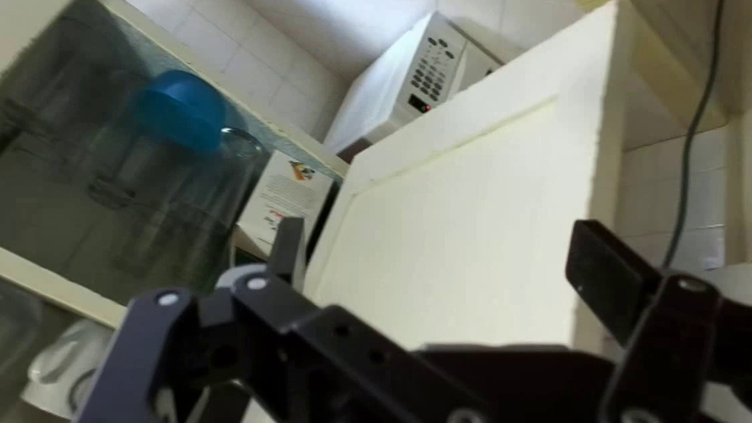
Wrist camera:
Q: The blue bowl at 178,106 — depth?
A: 23.5 inches
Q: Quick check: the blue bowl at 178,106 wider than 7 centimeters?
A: yes
